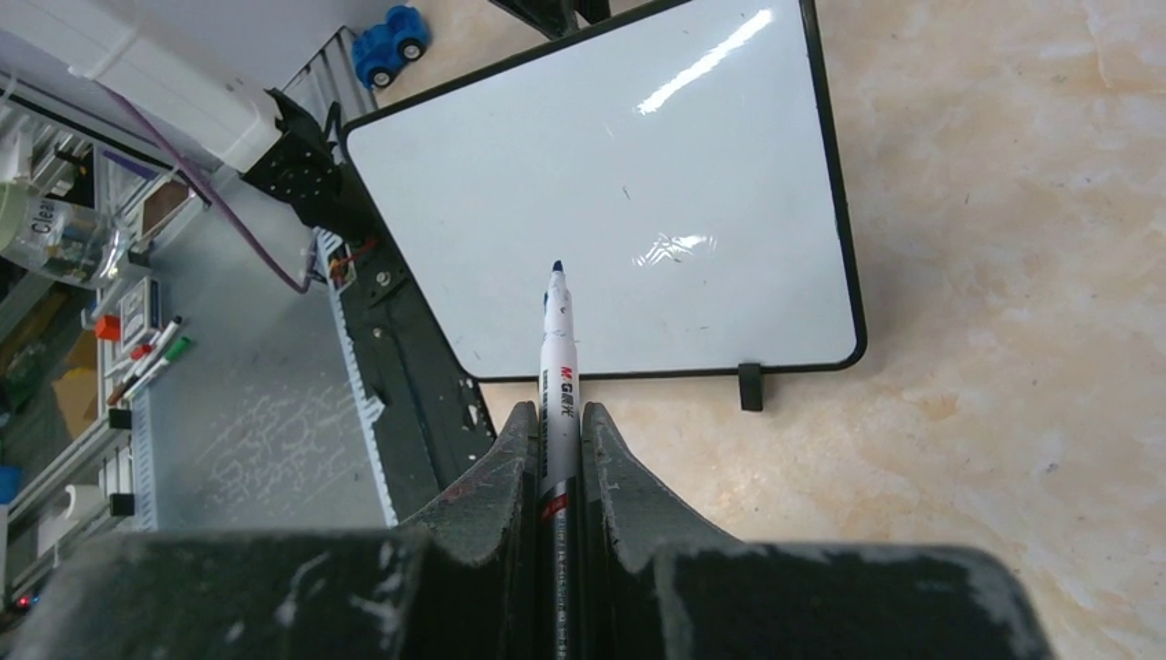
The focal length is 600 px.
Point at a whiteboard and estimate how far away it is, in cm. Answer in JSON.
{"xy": [618, 154], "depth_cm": 31.6}
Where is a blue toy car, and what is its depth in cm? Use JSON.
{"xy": [391, 44], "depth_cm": 64.9}
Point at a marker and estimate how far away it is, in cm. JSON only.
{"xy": [564, 371], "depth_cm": 15.0}
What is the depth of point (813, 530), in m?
0.350
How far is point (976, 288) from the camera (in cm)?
33.7
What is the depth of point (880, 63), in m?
0.396
